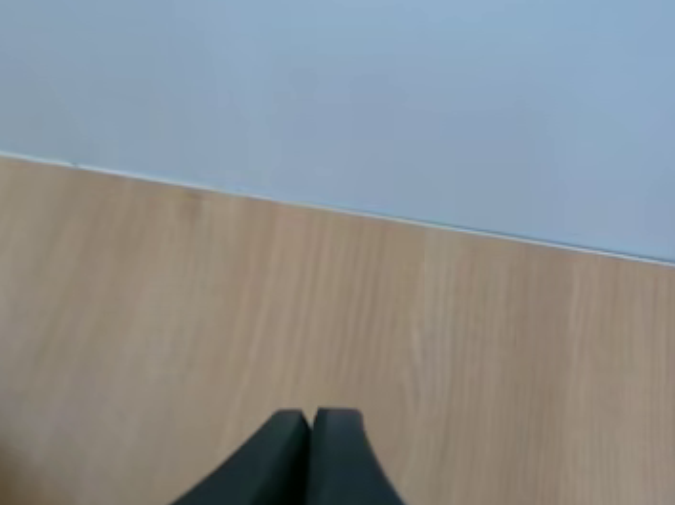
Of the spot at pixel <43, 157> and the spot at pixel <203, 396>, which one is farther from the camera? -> spot at pixel <43, 157>
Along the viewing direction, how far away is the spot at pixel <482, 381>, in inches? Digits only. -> 14.5
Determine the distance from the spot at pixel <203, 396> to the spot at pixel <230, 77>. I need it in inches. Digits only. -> 6.1
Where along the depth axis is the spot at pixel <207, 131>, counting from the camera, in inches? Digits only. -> 14.7
